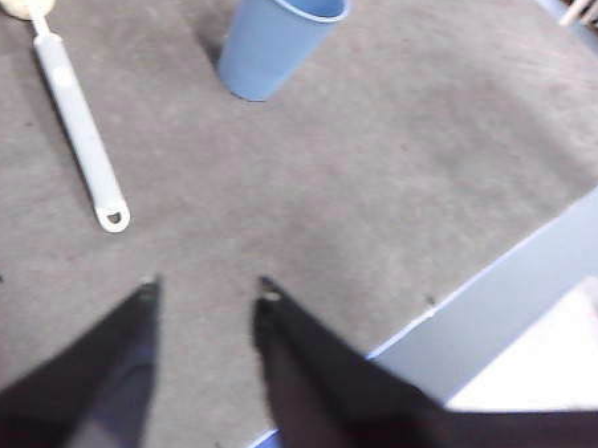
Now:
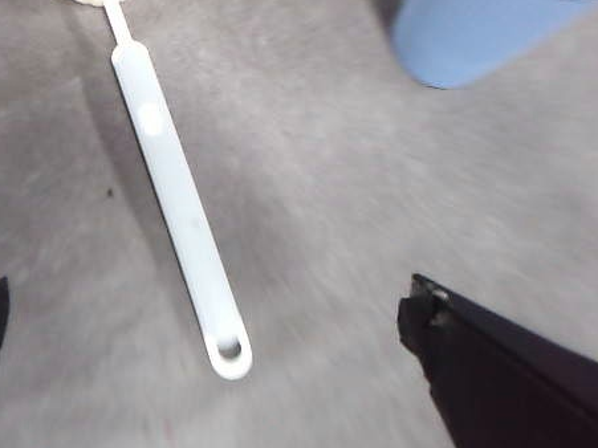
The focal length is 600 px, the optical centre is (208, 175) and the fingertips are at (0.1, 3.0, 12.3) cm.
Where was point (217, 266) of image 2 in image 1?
[107, 165]
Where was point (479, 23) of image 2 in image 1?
[266, 43]
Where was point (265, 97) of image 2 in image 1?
[136, 87]
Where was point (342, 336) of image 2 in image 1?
[187, 220]
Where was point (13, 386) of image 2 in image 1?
out of view
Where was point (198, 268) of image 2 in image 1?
[92, 165]
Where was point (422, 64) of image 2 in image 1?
[236, 81]
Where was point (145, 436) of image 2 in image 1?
[54, 262]
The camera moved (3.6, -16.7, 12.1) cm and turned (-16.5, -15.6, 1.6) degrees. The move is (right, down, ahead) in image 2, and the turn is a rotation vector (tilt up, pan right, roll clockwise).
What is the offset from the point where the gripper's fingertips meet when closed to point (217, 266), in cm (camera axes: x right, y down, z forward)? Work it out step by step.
Same point in image 1: (107, 165)
Lens distortion: small
Corrected for the turn = (107, 165) rotated by (16.5, 15.6, -1.6) degrees = (269, -13)
Parallax in y = -13 - 266 = -279 px
Pixels from centre = -13 - 175 = -188 px
Depth = (focal length · move down - pixels from centre · move ahead) / parallax = (600 · (-16.7) - (-188) · 12.1) / (-279) = (-10020 - (-2274.8)) / (-279) = -7745.2 / (-279) = 27.8 cm
Right of the camera = (x - centre x) · depth / focal length = (217 - 208) · 27.8 / 600 = 0.4 cm
Down from the camera = (y - centre y) · depth / focal length = (266 - 175) · 27.8 / 600 = 4.2 cm
From the fingertips = (right, down, depth) - fingertips = (0.4, 4.2, 27.8) - (0.1, 3.0, 12.3) = (0.3, 1.2, 15.5) cm
Would the fingertips close on that exact spot? no
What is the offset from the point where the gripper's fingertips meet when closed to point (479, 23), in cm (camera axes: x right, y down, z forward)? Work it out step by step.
Same point in image 1: (266, 43)
Lens distortion: small
Corrected for the turn = (266, 43) rotated by (16.5, 15.6, -1.6) degrees = (452, -180)
Parallax in y = -180 - 23 = -203 px
Pixels from centre = -180 - 175 = -355 px
Depth = (focal length · move down - pixels from centre · move ahead) / parallax = (600 · (-16.7) - (-355) · 12.1) / (-203) = (-10020 - (-4295.5)) / (-203) = -5724.5 / (-203) = 28.2 cm
Right of the camera ≈ 12.5 cm
Down from the camera ≈ -7.1 cm
From the fingertips = (right, down, depth) - fingertips = (12.5, -7.1, 28.2) - (0.1, 3.0, 12.3) = (12.4, -10.1, 15.9) cm
Would the fingertips close on that exact spot? no
